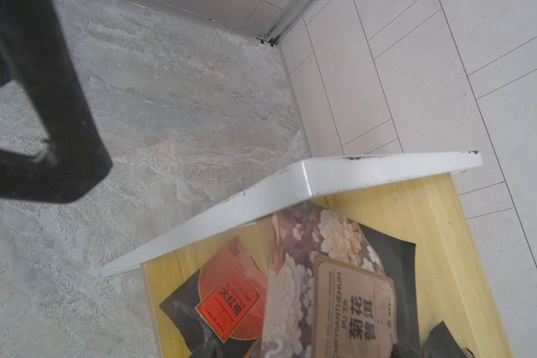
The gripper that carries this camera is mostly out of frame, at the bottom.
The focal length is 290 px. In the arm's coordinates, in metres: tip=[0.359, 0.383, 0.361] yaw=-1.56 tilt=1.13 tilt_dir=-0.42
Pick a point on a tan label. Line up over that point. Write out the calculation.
Tan label: pixel (350, 319)
Going straight down, the gripper lands at: (304, 356)
Error right in the image ≈ 0.016 m
Error up in the image ≈ 0.011 m
Image right, in the arm's axes = (cos(yaw), sin(yaw)) = (cos(-1.56), sin(-1.56)) = (0.011, -1.000)
Image up, in the arm's axes = (-sin(yaw), cos(yaw)) = (1.000, 0.011)
Move = error right × image right + error up × image up = 0.016 × (0.011, -1.000) + 0.011 × (1.000, 0.011) = (0.011, -0.016) m
Target = tip + move = (0.359, 0.383) + (0.011, -0.016) = (0.370, 0.367) m
Length of the move = √(0.011² + (-0.016)²) = 0.019 m
Lined up already (within 0.02 m)? 0.019 < 0.02, so yes
